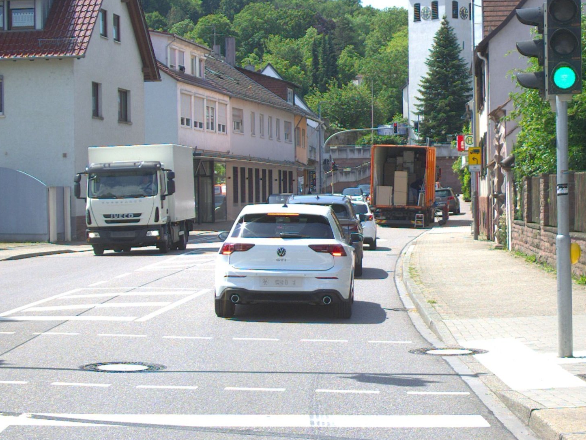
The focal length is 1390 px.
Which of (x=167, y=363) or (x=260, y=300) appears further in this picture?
(x=260, y=300)

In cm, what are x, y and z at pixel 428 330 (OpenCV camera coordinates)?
(157, 127, 1612)

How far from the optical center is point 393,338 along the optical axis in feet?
49.6

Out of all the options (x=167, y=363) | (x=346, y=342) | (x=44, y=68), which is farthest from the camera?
(x=44, y=68)

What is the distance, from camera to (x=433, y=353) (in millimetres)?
13719

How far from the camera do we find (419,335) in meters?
15.6

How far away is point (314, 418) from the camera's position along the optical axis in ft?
31.8

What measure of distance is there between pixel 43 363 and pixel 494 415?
4.62m

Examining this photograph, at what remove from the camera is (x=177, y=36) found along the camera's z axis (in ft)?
219

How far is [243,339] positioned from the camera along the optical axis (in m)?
14.8

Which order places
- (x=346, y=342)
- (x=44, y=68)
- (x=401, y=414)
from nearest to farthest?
(x=401, y=414)
(x=346, y=342)
(x=44, y=68)

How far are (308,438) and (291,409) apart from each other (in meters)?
1.08

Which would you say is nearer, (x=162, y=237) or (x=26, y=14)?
(x=162, y=237)

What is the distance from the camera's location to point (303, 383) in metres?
11.4

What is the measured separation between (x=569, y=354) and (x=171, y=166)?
26676 mm

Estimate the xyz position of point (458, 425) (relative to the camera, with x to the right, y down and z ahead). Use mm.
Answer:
(1117, 1374, 9377)

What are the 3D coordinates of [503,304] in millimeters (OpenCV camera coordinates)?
(2833, 1128, 18669)

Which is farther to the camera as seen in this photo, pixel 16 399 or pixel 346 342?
pixel 346 342

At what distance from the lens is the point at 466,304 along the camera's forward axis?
1906cm

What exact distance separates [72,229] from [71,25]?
774 cm

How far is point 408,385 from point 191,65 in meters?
58.1

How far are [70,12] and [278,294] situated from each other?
3766cm

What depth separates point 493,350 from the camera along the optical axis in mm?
13983
